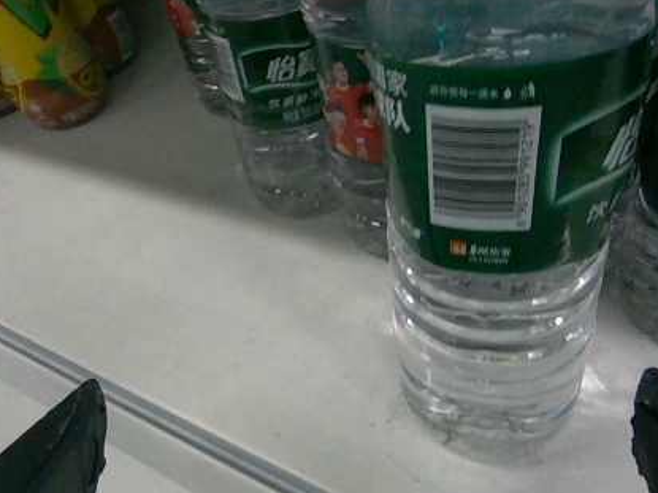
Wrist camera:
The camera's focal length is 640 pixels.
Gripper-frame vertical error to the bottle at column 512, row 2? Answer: Up: 52 millimeters
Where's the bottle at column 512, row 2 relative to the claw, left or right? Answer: Right
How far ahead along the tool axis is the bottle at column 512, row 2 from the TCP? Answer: 46 millimeters
